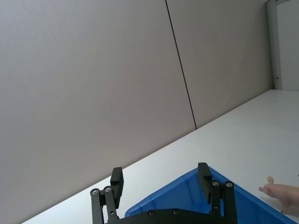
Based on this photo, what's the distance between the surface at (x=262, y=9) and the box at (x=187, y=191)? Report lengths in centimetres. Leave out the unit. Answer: 72.6
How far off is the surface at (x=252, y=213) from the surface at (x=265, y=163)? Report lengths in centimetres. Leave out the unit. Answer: 18.8
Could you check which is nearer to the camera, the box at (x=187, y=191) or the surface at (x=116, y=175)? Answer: surface at (x=116, y=175)
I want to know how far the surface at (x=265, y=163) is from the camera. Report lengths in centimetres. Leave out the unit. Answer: 41.1
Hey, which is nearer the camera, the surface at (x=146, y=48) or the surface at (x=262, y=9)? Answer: surface at (x=146, y=48)
